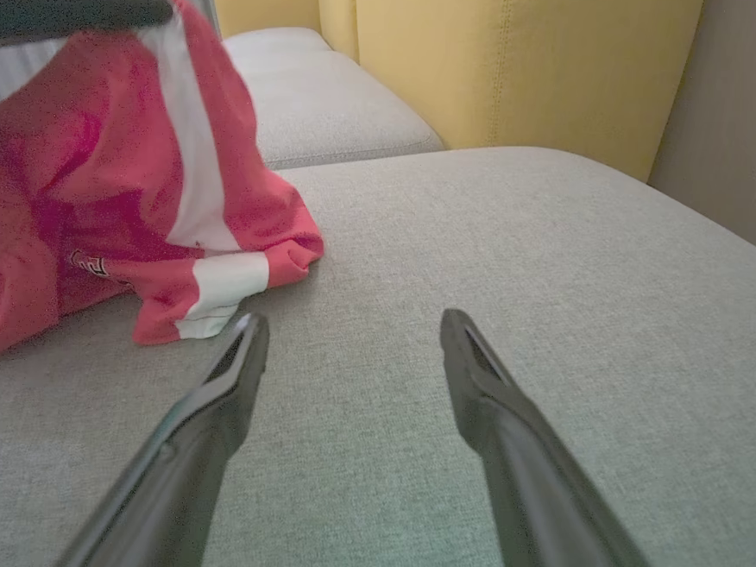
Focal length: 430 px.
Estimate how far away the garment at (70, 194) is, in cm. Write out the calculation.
Actual size ≈ 13.3 cm
Edge pixels: (8, 97), (165, 342)
Size in pixels = √((165 - 8)² + (342 - 97)²) = 291 px
Distance = focal length · actual size / size in pixels = 430 · 13.3 / 291 = 19.7 cm
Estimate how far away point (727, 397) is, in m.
0.19
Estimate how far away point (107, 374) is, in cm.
21.9
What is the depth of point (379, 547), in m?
0.15
